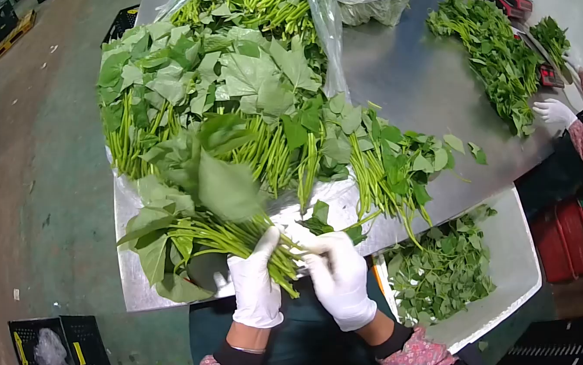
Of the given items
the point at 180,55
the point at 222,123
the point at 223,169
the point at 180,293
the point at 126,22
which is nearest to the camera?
the point at 223,169

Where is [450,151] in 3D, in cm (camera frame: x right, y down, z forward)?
(40.7, -7.2, 59.5)

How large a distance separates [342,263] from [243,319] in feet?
0.460

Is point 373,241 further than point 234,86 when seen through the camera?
Yes

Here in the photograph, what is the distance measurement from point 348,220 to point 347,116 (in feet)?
0.717

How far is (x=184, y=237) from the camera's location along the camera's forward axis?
11.33 inches

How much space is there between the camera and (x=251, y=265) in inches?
12.42

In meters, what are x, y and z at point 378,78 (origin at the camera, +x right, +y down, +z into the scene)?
(0.270, -0.317, 0.752)

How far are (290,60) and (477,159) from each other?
0.555 m

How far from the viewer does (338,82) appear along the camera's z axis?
574 mm

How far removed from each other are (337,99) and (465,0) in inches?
36.49

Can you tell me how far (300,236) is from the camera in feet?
1.628

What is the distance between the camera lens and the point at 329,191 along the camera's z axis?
544 millimetres

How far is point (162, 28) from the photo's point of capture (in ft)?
1.170

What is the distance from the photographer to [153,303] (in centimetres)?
43.9

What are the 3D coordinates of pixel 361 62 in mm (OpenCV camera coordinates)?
(243, -409, 834)

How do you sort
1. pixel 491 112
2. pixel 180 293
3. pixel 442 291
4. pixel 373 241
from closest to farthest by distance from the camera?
pixel 180 293
pixel 373 241
pixel 491 112
pixel 442 291

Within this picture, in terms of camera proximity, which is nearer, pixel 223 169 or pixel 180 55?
pixel 223 169

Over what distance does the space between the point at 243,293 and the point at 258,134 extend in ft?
0.767

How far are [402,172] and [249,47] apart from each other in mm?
385

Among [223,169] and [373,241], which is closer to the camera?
[223,169]

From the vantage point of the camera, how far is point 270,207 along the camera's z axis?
20.14 inches

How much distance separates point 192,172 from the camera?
0.239 m
